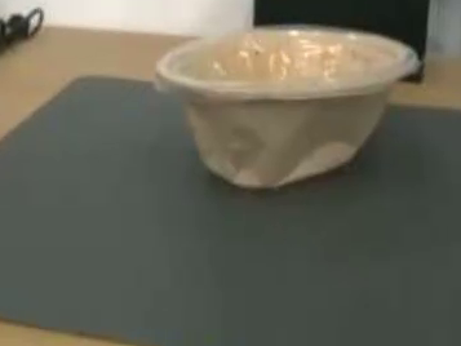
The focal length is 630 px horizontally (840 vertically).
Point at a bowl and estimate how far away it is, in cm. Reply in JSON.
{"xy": [282, 97], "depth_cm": 40.6}
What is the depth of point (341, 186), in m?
0.473
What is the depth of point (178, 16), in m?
0.918
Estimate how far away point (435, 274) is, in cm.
37.6
